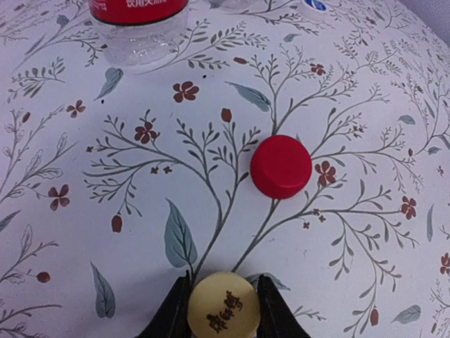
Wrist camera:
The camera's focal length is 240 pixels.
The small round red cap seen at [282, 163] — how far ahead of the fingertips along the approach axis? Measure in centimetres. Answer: Something like 4.5 centimetres.
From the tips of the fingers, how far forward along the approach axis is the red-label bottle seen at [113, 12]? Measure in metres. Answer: Around 0.061 metres to go.
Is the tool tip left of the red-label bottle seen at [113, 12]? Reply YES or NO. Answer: NO
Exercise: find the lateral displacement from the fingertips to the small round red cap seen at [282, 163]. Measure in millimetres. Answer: Maybe 29 millimetres right.
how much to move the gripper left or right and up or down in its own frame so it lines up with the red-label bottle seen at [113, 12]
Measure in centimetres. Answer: You'd move 5.8 centimetres left and 11.7 centimetres up.
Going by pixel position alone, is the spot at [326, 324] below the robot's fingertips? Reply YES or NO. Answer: YES.
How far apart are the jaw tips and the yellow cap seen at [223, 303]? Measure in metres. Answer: 0.012 metres, roughly.
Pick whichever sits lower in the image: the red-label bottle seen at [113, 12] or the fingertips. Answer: The fingertips are lower in the image.
